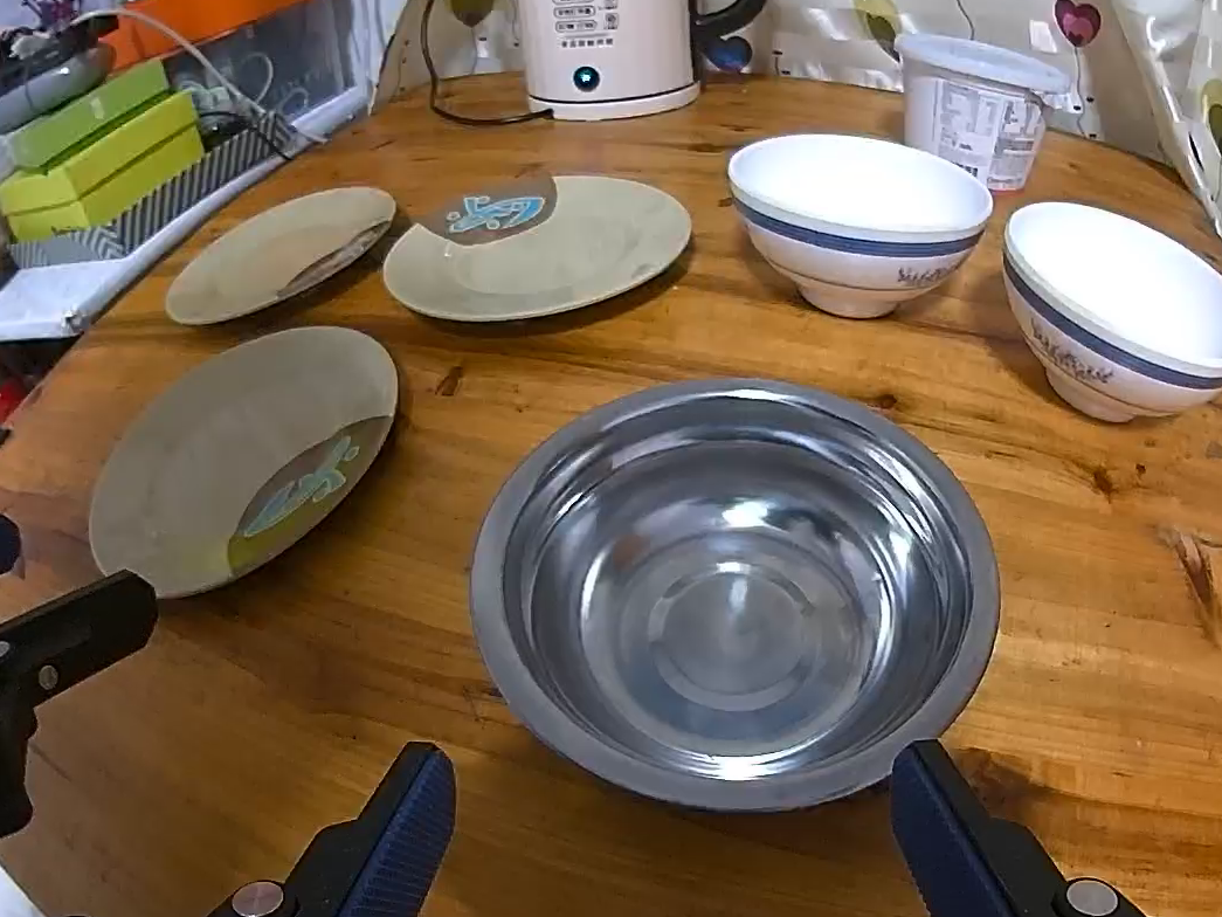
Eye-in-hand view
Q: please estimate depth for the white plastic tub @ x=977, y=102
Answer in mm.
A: 336 mm.
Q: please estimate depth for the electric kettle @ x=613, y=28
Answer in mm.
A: 421 mm.
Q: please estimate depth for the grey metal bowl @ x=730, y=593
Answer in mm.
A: 207 mm.
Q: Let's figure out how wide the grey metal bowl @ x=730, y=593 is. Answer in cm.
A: 12.7 cm.
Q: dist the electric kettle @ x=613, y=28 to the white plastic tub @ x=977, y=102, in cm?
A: 26.7 cm.
